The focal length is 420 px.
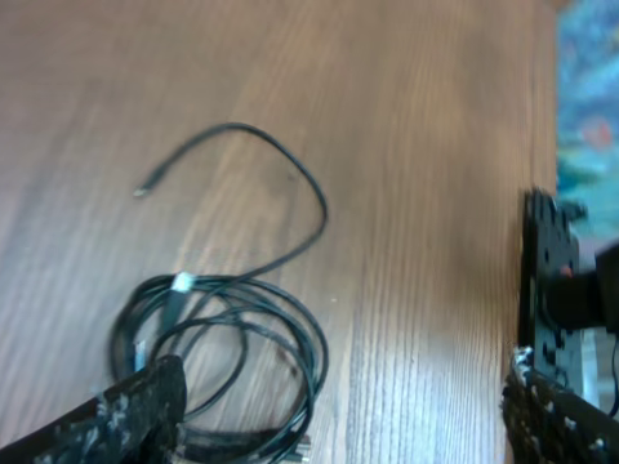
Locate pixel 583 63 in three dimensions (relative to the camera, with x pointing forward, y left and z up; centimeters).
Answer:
(79.9, -55.9, 34.4)

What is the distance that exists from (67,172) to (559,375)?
501mm

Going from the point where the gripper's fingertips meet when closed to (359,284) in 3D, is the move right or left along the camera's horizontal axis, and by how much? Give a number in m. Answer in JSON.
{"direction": "right", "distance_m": 0.040}

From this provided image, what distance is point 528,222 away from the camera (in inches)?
19.66

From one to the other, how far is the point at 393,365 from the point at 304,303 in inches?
4.14

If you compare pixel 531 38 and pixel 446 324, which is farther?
pixel 531 38

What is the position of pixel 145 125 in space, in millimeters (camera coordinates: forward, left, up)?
(381, 142, 93)

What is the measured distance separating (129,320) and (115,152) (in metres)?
0.140

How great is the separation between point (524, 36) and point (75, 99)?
0.628m

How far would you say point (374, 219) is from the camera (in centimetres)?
43.3

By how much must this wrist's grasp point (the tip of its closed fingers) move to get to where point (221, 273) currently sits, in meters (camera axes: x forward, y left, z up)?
(0.270, 0.082, -0.002)

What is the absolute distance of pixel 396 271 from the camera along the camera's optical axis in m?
0.424

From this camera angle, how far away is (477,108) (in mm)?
541

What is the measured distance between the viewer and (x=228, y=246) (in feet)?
1.227

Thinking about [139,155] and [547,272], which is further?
[547,272]

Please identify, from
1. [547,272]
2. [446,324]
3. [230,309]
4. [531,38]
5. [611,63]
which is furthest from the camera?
[611,63]

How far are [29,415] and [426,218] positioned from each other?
0.380m

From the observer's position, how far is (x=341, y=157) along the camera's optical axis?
44.2cm

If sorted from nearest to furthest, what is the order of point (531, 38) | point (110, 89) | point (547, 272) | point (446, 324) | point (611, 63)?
point (110, 89) → point (446, 324) → point (547, 272) → point (531, 38) → point (611, 63)

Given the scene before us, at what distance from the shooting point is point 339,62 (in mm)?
481

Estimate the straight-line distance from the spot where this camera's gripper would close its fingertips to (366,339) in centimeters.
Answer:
30.7

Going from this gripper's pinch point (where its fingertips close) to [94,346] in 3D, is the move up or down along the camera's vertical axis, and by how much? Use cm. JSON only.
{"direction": "down", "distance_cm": 4.9}

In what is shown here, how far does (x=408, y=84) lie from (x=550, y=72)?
29.4 centimetres

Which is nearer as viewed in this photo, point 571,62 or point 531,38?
point 531,38

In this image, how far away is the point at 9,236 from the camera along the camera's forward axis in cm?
32.3

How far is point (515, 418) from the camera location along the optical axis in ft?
0.283

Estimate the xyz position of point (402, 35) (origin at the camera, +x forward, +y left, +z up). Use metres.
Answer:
(0.532, -0.121, 0.254)
